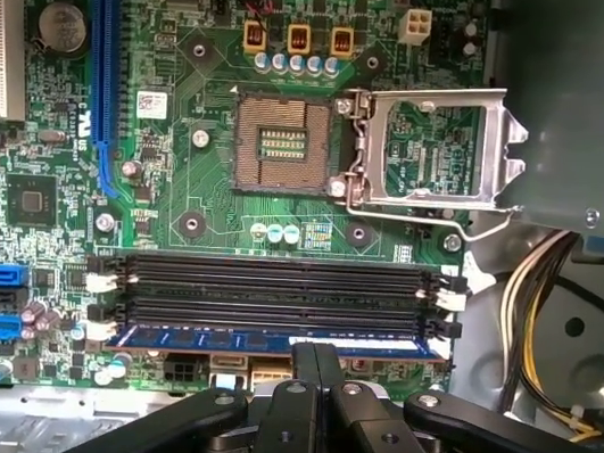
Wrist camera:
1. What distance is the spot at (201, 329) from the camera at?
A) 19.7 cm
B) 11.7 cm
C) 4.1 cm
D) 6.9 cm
A)
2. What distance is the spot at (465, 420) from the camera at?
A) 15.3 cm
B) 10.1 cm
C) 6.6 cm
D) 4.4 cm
B)
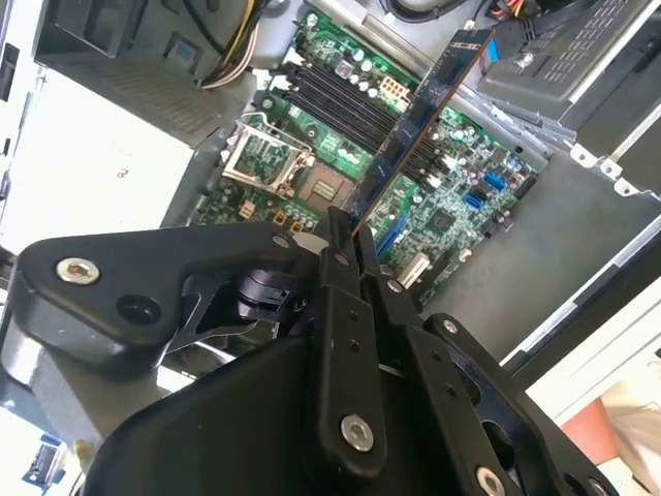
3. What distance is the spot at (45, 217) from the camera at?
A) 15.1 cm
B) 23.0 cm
B)
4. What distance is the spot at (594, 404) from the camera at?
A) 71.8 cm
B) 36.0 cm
A)
